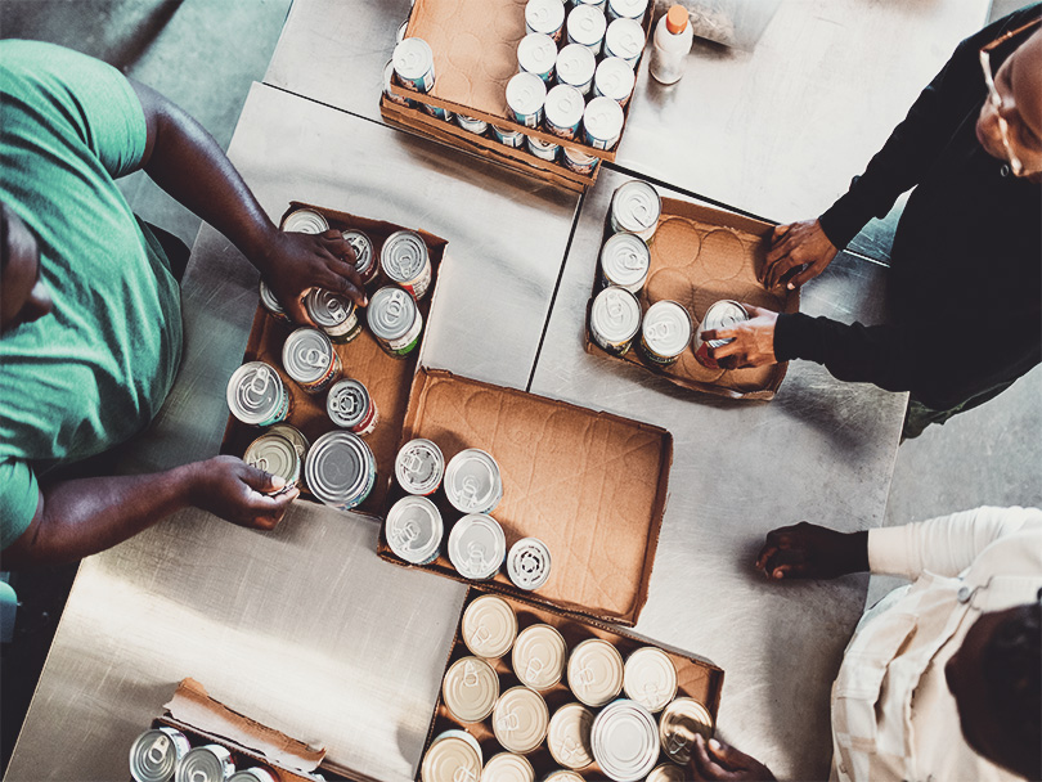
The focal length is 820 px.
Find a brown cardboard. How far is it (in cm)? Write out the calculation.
Pixel: (353, 360)
Endpoints: (306, 497), (386, 224)
Size in the image = √((386 - 306)² + (497 - 224)²) = 284 px
Physical size ≈ 36.8 cm
Distance from the camera = focal length × physical size / size in the image = 820 × 36.8 / 284 = 106.3 cm
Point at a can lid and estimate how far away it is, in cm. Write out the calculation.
Pixel: (539, 656)
Endpoints: (538, 688), (540, 624)
Size in the image = √((540 - 538)² + (688 - 624)²) = 64 px
Physical size ≈ 8.0 cm
Distance from the camera = focal length × physical size / size in the image = 820 × 8.0 / 64 = 102.5 cm
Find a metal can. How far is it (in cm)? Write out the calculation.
Pixel: (340, 470)
Endpoints: (332, 432), (349, 509)
Size in the image = √((349 - 332)² + (509 - 432)²) = 79 px
Physical size ≈ 9.3 cm
Distance from the camera = focal length × physical size / size in the image = 820 × 9.3 / 79 = 96.5 cm
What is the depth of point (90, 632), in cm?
104.1
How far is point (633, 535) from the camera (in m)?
1.02
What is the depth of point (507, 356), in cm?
112.2
